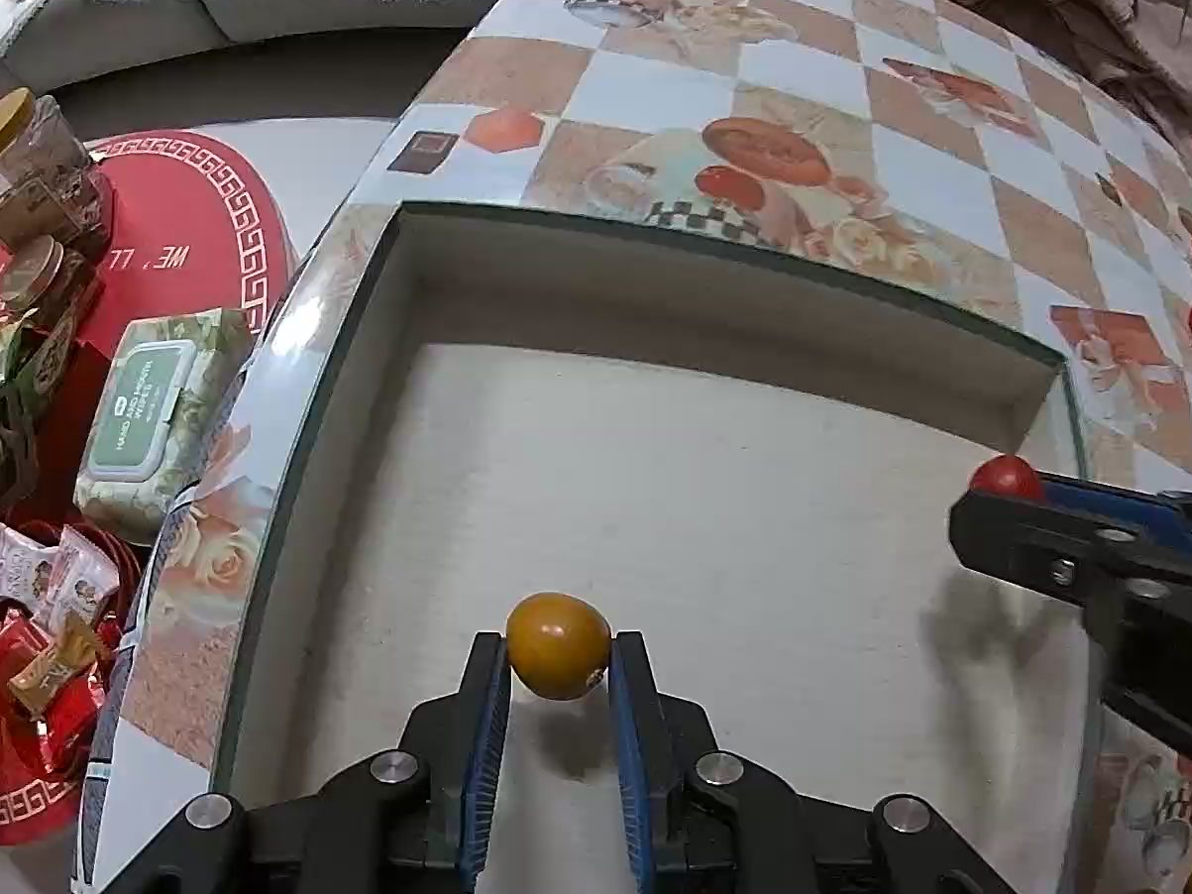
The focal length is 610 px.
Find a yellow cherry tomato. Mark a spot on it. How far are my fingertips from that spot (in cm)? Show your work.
Where the fingertips would meet: at (560, 652), depth ≈ 13.1 cm
Yellow cherry tomato: at (558, 644), depth ≈ 11.2 cm
Forward = object depth − fingertip depth = 11.2 − 13.1 = -1.9 cm
Right of the fingertips ≈ 0.0 cm
Down from the fingertips ≈ -0.7 cm
Total distance = √(forward² + right² + down²) = √((-1.9)² + 0.0² + (-0.7)²) = 2.0 cm
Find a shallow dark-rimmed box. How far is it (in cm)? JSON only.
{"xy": [712, 254], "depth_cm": 15.1}
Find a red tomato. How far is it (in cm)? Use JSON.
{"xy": [1008, 476], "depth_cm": 11.9}
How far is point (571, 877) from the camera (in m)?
0.126
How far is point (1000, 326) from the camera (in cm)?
14.2
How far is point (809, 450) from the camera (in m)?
0.163
